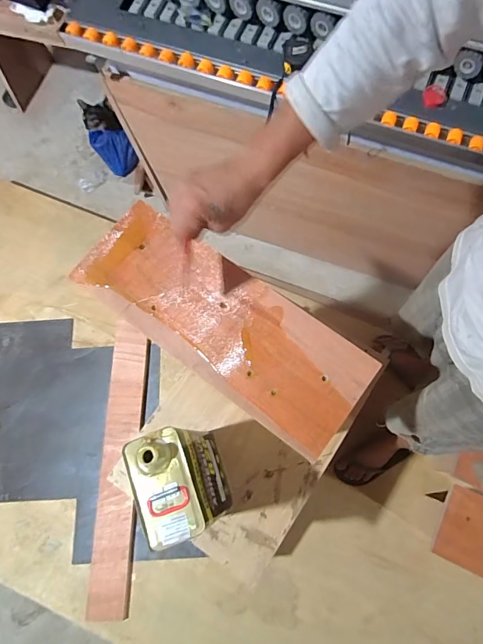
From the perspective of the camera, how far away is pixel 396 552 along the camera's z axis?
108.4cm

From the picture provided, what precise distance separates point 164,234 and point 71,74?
5.668 feet

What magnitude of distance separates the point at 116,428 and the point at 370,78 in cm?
125.5

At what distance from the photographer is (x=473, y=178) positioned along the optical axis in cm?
81.4

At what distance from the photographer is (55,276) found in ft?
5.22

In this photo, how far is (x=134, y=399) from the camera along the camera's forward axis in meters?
1.38

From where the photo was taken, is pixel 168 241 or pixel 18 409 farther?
pixel 18 409

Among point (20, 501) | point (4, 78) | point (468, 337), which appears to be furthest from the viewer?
point (4, 78)

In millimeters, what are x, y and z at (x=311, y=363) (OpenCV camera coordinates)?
(105, 61, 550)

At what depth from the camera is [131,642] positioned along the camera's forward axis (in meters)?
1.15

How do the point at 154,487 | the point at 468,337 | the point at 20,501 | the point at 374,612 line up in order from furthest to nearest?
the point at 20,501 → the point at 374,612 → the point at 154,487 → the point at 468,337

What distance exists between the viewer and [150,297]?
0.62 meters

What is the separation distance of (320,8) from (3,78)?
1.67 meters

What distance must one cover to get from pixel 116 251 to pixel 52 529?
3.544 feet

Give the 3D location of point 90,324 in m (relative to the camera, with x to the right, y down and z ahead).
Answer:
(-0.521, 0.017, 1.509)

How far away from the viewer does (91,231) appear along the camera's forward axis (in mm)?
1651

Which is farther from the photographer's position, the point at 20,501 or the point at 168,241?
the point at 20,501

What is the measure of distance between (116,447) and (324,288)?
0.90 metres

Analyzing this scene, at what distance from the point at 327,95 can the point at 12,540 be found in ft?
4.97

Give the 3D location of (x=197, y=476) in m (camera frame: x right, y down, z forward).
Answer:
(-0.063, 0.253, 0.641)

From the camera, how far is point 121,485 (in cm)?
86.0

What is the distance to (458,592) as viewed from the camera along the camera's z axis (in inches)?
39.93

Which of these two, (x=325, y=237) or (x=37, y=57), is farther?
(x=37, y=57)
